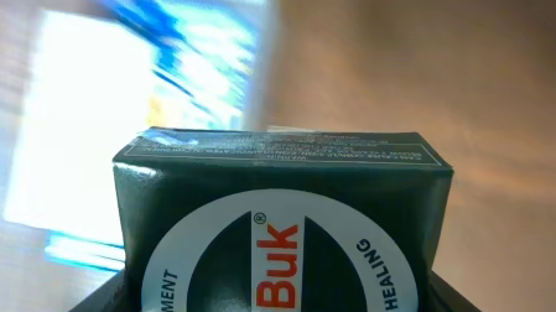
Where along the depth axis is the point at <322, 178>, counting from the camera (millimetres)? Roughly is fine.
About 72 mm.
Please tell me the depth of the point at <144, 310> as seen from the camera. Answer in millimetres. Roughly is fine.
About 82 mm.
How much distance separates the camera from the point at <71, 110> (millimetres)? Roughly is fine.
About 300 mm.
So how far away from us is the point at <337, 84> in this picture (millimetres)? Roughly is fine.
About 271 mm.
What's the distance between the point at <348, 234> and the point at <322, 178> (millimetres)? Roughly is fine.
About 12 mm.
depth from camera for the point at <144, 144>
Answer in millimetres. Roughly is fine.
About 81 mm.
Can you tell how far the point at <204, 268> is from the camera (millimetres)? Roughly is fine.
About 78 mm.
